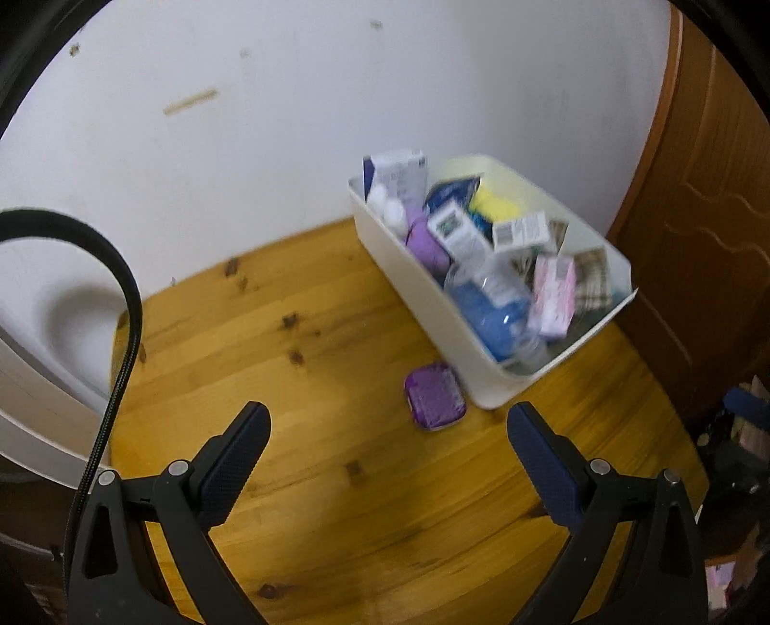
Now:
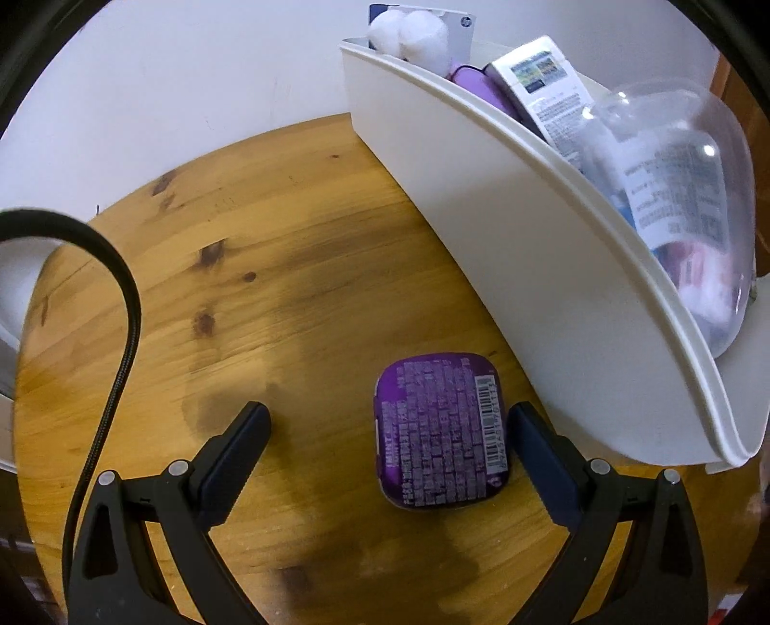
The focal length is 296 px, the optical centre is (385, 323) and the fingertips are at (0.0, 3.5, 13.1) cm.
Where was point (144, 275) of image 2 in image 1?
[241, 331]
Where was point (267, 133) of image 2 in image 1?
[302, 233]
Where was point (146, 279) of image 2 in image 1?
[243, 333]
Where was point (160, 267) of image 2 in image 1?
[254, 327]
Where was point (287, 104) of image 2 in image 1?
[313, 211]
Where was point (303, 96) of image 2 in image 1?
[323, 205]
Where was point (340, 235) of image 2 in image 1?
[360, 310]
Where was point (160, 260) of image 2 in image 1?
[252, 323]
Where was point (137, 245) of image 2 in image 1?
[229, 312]
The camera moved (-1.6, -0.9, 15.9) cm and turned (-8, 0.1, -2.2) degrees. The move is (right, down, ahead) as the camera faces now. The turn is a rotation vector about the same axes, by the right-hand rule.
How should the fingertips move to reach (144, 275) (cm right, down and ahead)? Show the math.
Same point in image 1: (241, 331)
Lens distortion: too large to triangulate
Depth ~ 14.6 cm
Right of the camera ~ -16.1 cm
Down from the camera ~ -3.2 cm
From the fingertips = (right, down, depth) - fingertips = (-16.1, -3.2, 14.6) - (0.0, 3.5, 13.1) = (-16.1, -6.7, 1.5) cm
Between the fingers? no
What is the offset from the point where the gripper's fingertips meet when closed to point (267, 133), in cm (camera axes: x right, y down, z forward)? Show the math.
Same point in image 1: (302, 233)
Lens distortion: too large to triangulate
Depth ~ 21.4 cm
Right of the camera ~ -10.9 cm
Down from the camera ~ -17.4 cm
From the fingertips = (right, down, depth) - fingertips = (-10.9, -17.4, 21.4) - (0.0, 3.5, 13.1) = (-10.9, -20.9, 8.3) cm
Between the fingers? no
